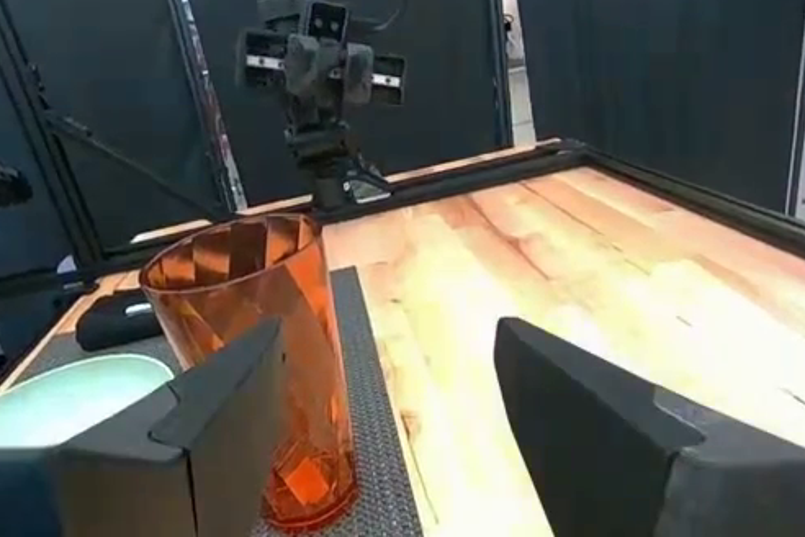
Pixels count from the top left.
> How far is the cup at pixel (316, 341) displaced vertically from the end effector's aim, in the end effector frame (millimetres)? Leave out the unit. Count down as positive.
73
> quick check: the cup at pixel (316, 341) left or right of the tool tip
left
> How far ahead of the fingertips is the cup at pixel (316, 341), measured along the gripper's pointing direction (millimetres)? Leave out the unit.
120
